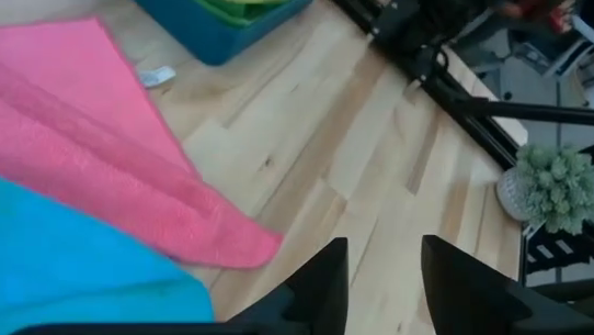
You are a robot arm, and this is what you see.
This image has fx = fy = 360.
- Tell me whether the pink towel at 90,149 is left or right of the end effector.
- left
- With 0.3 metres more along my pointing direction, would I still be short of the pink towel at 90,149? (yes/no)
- no
